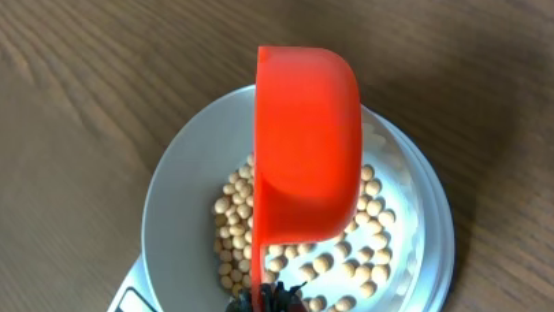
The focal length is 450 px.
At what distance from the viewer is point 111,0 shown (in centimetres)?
35.4

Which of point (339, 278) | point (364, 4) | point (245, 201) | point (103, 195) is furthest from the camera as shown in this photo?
point (103, 195)

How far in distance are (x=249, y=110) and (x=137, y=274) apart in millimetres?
136

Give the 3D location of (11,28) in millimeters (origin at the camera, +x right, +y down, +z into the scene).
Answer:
(-244, -117, 397)

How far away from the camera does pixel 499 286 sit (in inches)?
8.45

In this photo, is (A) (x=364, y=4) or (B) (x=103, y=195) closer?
(A) (x=364, y=4)

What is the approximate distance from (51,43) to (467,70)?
12.76 inches

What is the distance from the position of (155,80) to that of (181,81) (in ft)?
0.075

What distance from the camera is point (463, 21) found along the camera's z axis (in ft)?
0.814

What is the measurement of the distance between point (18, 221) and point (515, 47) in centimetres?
36.4

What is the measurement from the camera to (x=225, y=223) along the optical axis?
0.222 meters

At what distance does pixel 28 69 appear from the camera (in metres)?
0.376

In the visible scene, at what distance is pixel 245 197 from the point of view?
220 mm

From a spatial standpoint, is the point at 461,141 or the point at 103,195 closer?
the point at 461,141

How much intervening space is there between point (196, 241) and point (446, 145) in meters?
0.138

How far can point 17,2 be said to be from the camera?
40.1 cm

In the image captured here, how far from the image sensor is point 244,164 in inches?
8.88

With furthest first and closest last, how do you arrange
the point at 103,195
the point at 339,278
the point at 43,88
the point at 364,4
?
the point at 43,88
the point at 103,195
the point at 364,4
the point at 339,278

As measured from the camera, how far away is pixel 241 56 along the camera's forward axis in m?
0.296

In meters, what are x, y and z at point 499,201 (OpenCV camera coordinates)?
(0.109, 0.023, 0.223)

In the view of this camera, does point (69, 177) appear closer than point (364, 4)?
No

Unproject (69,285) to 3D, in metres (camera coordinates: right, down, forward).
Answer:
(-0.152, 0.094, 0.311)

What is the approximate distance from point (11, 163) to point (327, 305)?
30.0cm
